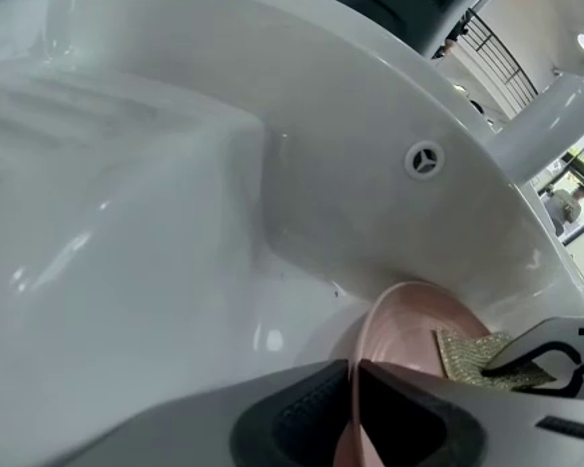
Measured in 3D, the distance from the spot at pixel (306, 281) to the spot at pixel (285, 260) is 2 cm.
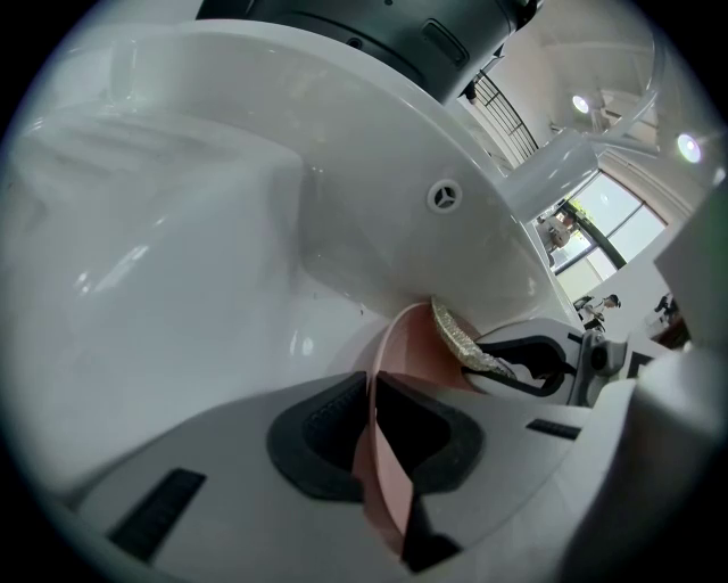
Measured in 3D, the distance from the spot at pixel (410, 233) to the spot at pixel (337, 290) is 8 cm.
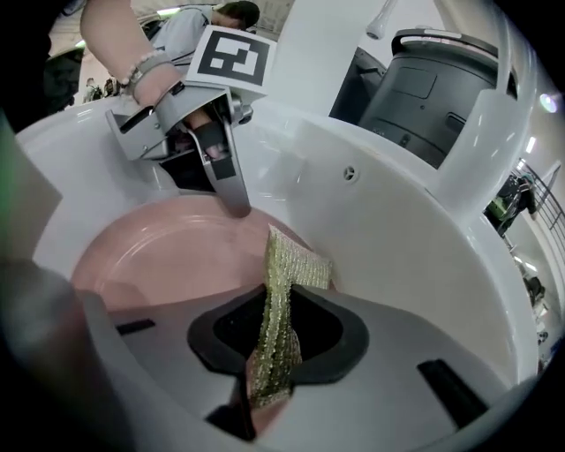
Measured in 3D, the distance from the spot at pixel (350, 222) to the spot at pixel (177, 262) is 18 cm.
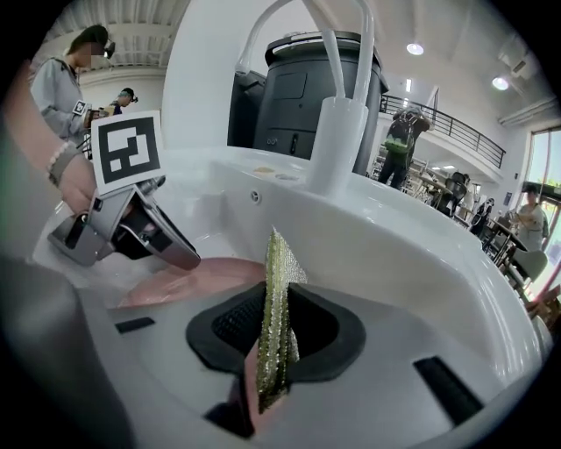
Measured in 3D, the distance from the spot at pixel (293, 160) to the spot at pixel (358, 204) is 16 cm.
